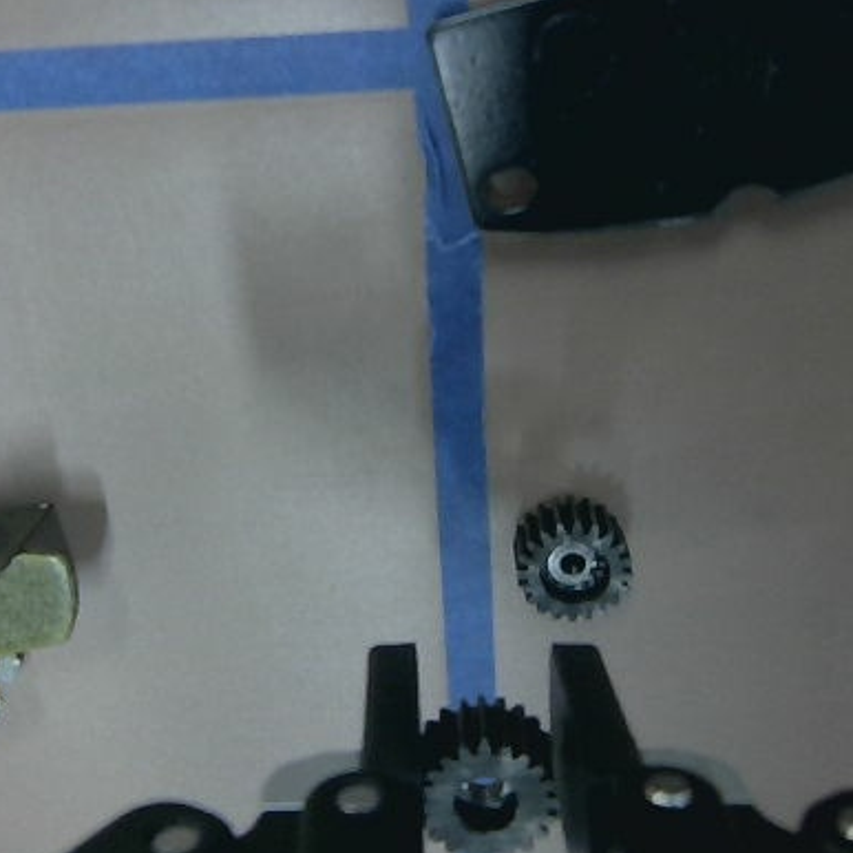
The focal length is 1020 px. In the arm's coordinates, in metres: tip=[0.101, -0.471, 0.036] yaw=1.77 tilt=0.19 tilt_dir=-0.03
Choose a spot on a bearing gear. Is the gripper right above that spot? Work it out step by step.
Bearing gear: pixel (571, 551)
Spot straight below the gripper: (483, 707)
Gap right in the image ≈ 0.018 m
Gap up in the image ≈ 0.007 m
Image right, in the arm's axes = (cos(yaw), sin(yaw)) = (cos(1.77), sin(1.77)) = (-0.198, 0.980)
Image up, in the arm's axes = (-sin(yaw), cos(yaw)) = (-0.980, -0.198)
Move = gap right × image right + gap up × image up = 0.018 × (-0.198, 0.980) + 0.007 × (-0.980, -0.198) = (-0.010, 0.016) m
Goal = tip + move = (0.101, -0.471) + (-0.010, 0.016) = (0.091, -0.455) m
Distance to move = √((-0.010)² + 0.016²) = 0.019 m
Lined up (within 0.02 m)? 0.019 < 0.02, so yes
